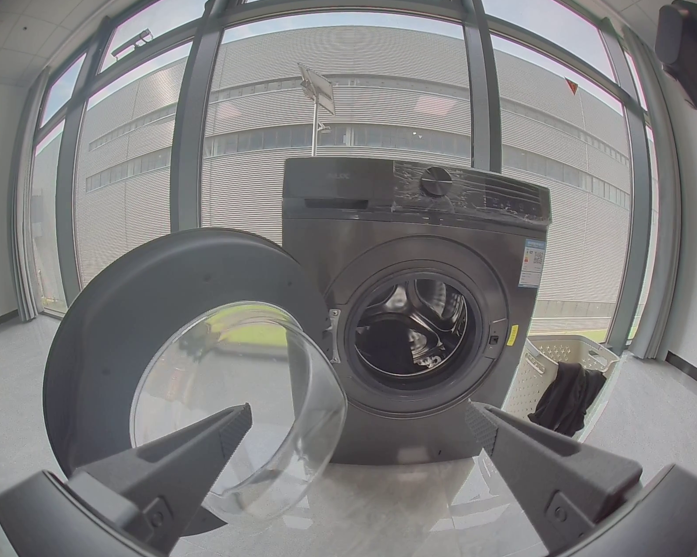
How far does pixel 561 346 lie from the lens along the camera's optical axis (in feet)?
2.430

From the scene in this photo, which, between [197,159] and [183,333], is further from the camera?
[197,159]

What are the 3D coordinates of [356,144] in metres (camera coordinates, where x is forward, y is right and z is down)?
(0.999, 0.034, -0.634)

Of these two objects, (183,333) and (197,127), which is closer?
(183,333)

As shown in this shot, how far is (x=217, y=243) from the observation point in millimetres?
220

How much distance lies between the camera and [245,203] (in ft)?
3.490

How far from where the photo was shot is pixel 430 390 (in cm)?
51.5

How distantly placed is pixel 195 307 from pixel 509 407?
112.4cm

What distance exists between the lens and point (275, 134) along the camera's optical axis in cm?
100.7

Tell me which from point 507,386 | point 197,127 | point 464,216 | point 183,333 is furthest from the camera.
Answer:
point 197,127

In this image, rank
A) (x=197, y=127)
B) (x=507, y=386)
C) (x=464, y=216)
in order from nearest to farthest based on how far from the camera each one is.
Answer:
(x=464, y=216), (x=507, y=386), (x=197, y=127)

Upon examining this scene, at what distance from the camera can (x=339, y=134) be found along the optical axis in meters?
0.993

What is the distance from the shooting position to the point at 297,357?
33.3cm

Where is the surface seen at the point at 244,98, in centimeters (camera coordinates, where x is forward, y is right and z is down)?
(96.8, -54.7, -95.4)

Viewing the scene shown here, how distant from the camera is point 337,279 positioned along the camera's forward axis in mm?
465

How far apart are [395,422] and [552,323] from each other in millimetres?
1331

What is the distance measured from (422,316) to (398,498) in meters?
0.589

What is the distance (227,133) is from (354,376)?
4.192 ft

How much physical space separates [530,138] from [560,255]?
696mm

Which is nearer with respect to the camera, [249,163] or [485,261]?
[485,261]

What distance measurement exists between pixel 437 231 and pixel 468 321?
234 millimetres

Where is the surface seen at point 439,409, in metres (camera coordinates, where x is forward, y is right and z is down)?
(0.523, 0.241, 0.344)

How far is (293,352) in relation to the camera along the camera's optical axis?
33.4cm
